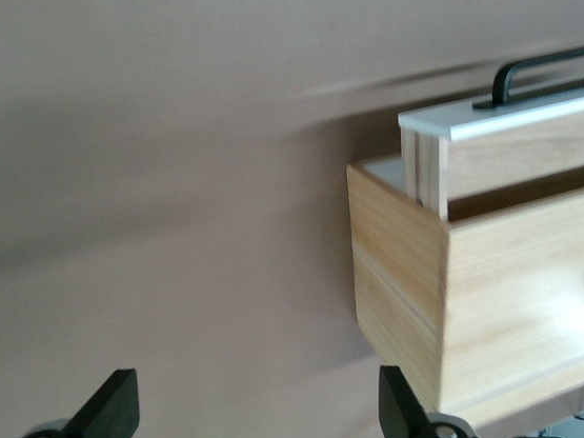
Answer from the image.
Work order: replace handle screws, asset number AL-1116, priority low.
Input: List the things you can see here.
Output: Wooden box-like unit, black handle, gripper fingers, plain surface
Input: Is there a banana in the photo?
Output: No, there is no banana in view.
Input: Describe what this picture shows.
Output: A light wooden box-like unit with a black handle on its pale top part stands out against a plain greyish-beige surface, with two dark gripper fingers at the bottom edge.
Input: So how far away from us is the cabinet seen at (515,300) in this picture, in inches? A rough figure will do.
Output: 15 inches
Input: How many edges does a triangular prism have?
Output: A triangular prism has nine edges.
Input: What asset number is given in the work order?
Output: The asset number is AL-1116.
